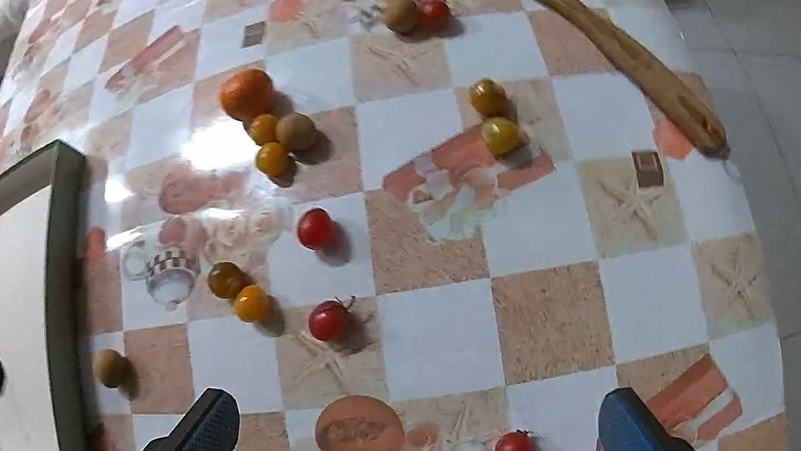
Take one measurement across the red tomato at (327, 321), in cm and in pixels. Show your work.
Real size ≈ 2.5 cm
Edges: (310, 333), (347, 309)
Size in pixels = √((347 - 310)² + (333 - 309)²) = 44 px
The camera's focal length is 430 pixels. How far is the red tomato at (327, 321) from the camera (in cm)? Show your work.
Distance = focal length × real size / size in pixels = 430 × 2.5 / 44 = 24.4 cm
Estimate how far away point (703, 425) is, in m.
0.210
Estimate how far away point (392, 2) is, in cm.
25.8
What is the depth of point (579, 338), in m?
0.233
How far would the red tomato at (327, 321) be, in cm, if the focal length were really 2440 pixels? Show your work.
Distance = focal length × real size / size in pixels = 2440 × 2.5 / 44 = 138.6 cm
